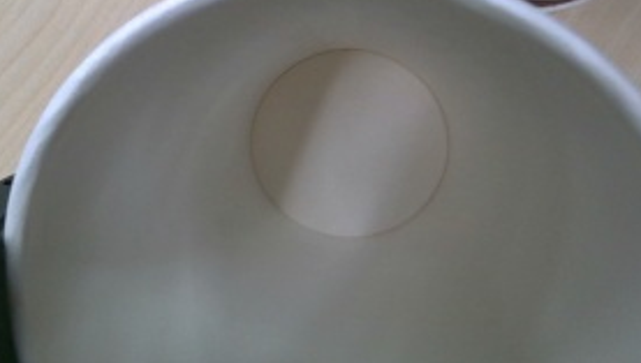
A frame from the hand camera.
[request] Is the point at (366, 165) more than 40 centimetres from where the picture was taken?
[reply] no
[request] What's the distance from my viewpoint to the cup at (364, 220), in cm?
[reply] approx. 16.6 centimetres
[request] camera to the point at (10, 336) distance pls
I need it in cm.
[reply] approx. 6.4 centimetres
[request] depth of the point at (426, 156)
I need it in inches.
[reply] approx. 5.8 inches
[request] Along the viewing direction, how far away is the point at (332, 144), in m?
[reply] approx. 0.162 metres
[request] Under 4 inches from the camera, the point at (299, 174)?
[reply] no
